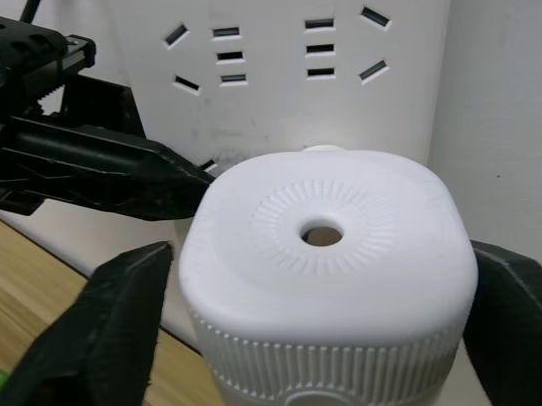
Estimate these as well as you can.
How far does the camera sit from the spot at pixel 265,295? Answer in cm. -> From the lens, the spot at pixel 265,295 is about 6.9cm away.
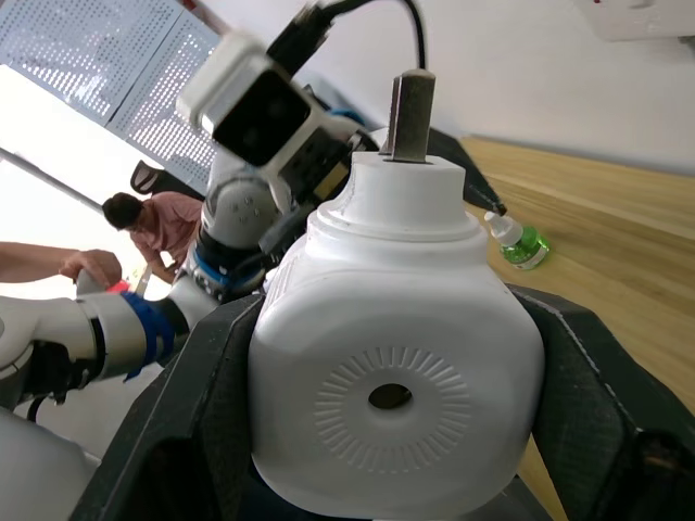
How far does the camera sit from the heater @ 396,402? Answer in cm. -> From the lens, the heater @ 396,402 is about 8.2cm away.
